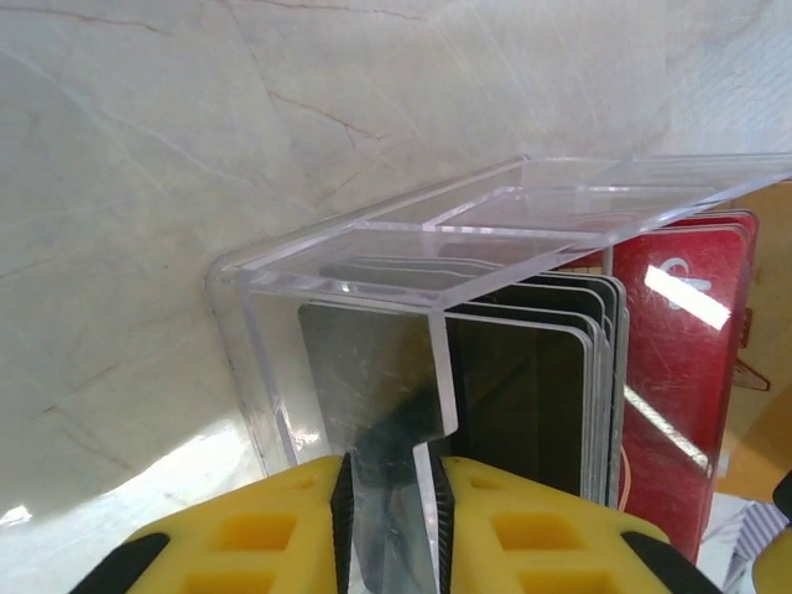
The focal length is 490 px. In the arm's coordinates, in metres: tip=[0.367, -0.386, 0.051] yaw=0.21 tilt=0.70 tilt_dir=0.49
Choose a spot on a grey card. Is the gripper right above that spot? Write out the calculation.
Grey card: pixel (365, 371)
Going straight down, the gripper lands at: (310, 419)
Error right in the picture: about -0.008 m (measured in the arm's xy plane; from this camera angle, the point appears right of the landing spot)
Error up in the picture: about 0.027 m
Picture right, in the arm's axes = (cos(yaw), sin(yaw)) = (cos(0.21), sin(0.21)) = (0.978, 0.208)
Picture up, in the arm's axes = (-sin(yaw), cos(yaw)) = (-0.208, 0.978)
Move = error right * picture right + error up * picture up = -0.008 * (0.978, 0.208) + 0.027 * (-0.208, 0.978) = (-0.013, 0.025) m
New position = tip + move = (0.367, -0.386) + (-0.013, 0.025) = (0.354, -0.361) m
Length of the move = sqrt((-0.013)^2 + 0.025^2) = 0.028 m
Lined up (within 0.02 m)? 0.028 >= 0.02, so no
